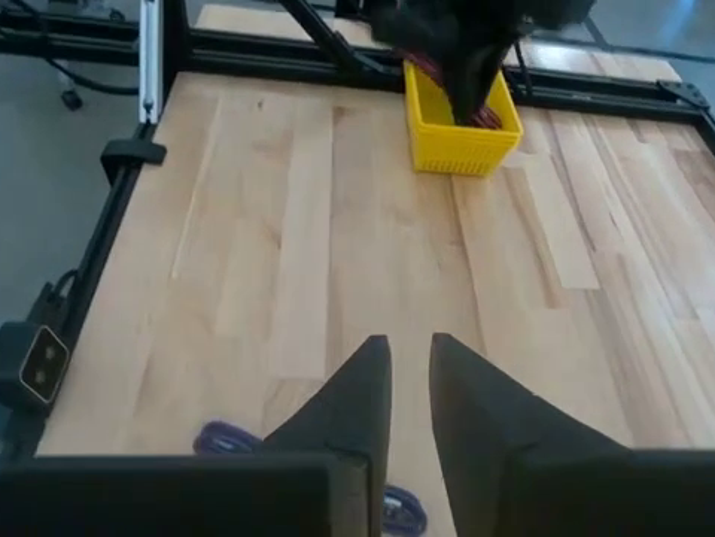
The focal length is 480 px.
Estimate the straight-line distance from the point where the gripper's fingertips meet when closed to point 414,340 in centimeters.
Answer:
31.4

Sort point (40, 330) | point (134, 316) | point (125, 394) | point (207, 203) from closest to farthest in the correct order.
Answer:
point (40, 330)
point (125, 394)
point (134, 316)
point (207, 203)

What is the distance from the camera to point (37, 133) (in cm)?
176.0

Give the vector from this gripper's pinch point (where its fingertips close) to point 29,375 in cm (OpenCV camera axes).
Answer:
(-22.7, 5.0, 20.7)

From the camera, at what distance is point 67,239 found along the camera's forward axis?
1.49 m

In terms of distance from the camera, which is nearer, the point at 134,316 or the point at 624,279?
the point at 134,316

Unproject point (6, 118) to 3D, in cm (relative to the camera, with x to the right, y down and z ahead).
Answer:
(-128.8, -55.0, 179.0)

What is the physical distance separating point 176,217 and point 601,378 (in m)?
0.42

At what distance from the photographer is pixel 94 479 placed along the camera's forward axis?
0.04 metres

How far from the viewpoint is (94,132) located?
5.893 ft

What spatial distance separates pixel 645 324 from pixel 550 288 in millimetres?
96

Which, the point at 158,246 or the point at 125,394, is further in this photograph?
the point at 158,246

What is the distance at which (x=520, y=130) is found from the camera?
50.1 centimetres

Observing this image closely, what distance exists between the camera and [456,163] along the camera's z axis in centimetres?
53.4

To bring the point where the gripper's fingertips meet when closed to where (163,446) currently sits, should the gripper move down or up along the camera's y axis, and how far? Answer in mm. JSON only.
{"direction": "down", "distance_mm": 106}

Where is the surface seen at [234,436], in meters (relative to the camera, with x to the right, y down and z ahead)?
(-0.086, 0.118, 0.339)

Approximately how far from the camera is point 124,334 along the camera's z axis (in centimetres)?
38.9

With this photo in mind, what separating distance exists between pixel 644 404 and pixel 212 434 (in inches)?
13.92

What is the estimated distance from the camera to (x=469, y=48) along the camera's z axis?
36.2 cm

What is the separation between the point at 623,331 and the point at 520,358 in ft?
0.38

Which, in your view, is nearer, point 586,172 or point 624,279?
point 624,279

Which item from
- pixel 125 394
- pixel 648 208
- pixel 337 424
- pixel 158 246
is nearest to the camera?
pixel 337 424

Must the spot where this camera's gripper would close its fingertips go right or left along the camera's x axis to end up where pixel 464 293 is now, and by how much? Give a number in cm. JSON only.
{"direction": "right", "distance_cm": 8.8}

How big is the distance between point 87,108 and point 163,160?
1677 mm

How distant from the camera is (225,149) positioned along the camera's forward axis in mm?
538

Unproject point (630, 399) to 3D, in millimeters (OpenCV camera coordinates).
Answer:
(235, 112, 406)
